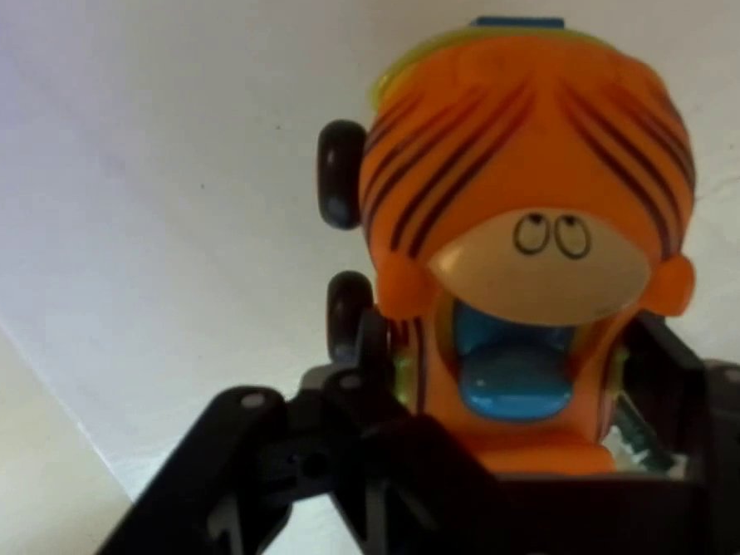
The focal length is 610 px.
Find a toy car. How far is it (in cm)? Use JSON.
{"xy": [511, 184], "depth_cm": 11.9}
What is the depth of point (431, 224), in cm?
12.4
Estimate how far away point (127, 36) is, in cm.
20.5
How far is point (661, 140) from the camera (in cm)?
12.4
